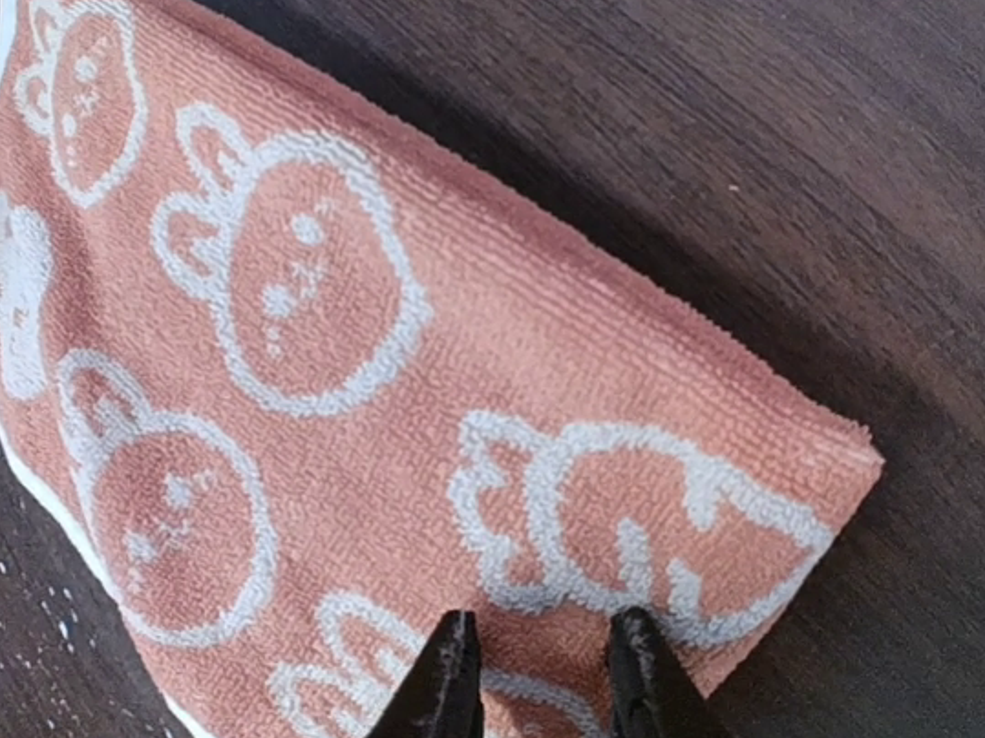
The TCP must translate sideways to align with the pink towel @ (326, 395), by 4 cm left.
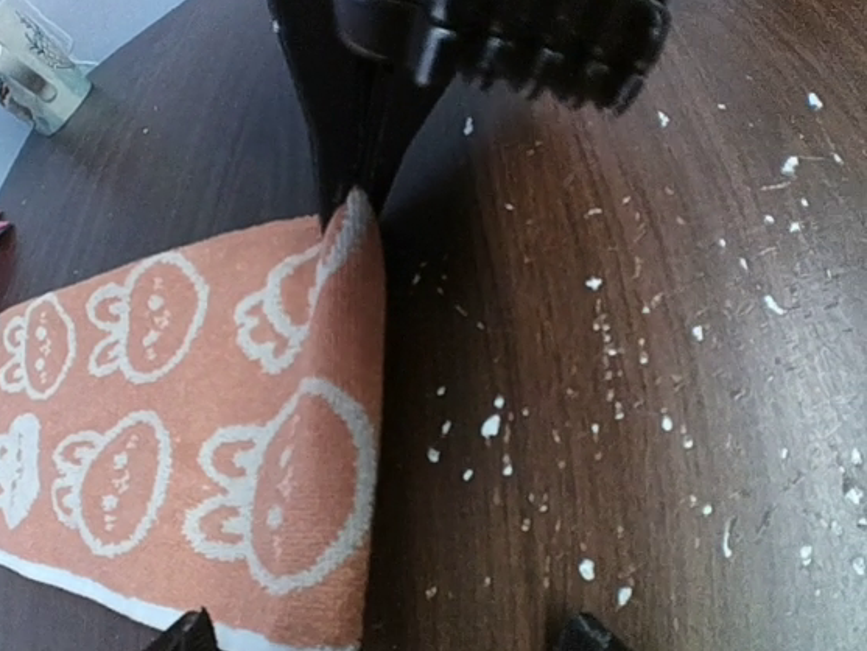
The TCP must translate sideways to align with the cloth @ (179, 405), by 7 cm left.
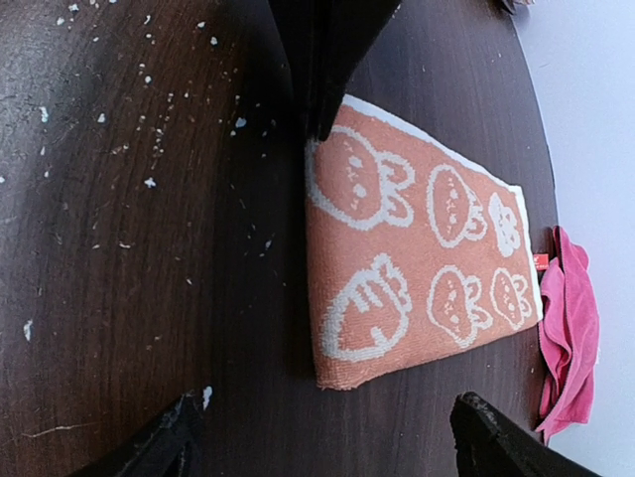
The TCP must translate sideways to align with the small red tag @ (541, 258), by 21 cm right.
